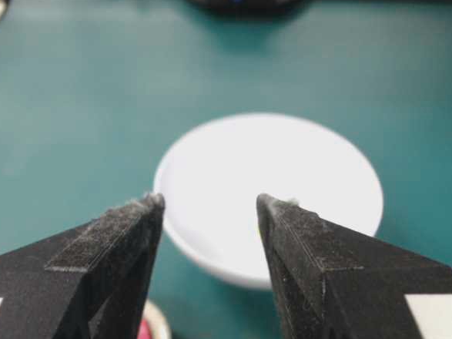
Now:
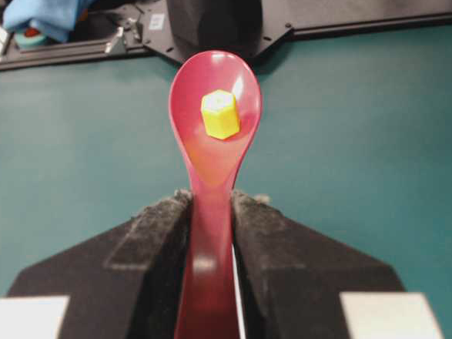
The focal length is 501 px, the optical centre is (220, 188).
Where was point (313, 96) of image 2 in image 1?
[329, 43]
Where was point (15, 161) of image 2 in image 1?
[28, 68]
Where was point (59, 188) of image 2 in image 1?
[70, 92]
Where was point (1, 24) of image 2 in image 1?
out of view
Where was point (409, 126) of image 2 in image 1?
[422, 74]
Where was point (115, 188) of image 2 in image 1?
[126, 97]
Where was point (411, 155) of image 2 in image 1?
[423, 96]
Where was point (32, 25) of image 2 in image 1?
out of view
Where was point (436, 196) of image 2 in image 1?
[446, 130]
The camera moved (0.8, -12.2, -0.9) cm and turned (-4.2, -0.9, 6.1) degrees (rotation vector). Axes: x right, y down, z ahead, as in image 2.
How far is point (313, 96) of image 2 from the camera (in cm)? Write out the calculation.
Match in image 1: (329, 43)
Lens distortion: small
With the camera's turn undone = (329, 43) rotated by (4.2, 0.9, -6.1) degrees = (322, -10)
Shift in y = -10 − 96 = -106 px
Pixels from centre = -10 − 188 = -198 px
Depth = (focal length × move down − pixels from centre × move ahead) ÷ shift = (501 × (-12.2) − (-198) × (-0.9)) ÷ (-106) = (-6112.2 − 178.2) ÷ (-106) = -6290.4 ÷ (-106) = 59.3 cm
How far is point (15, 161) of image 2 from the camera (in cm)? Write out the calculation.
Match in image 1: (28, 68)
Lens distortion: small
With the camera's turn undone = (28, 68) rotated by (4.2, 0.9, -6.1) degrees = (20, 50)
Shift in y = 50 − 161 = -111 px
Pixels from centre = 50 − 188 = -138 px
Depth = (focal length × move down − pixels from centre × move ahead) ÷ shift = (501 × (-12.2) − (-138) × (-0.9)) ÷ (-111) = (-6112.2 − 124.2) ÷ (-111) = -6236.4 ÷ (-111) = 56.2 cm
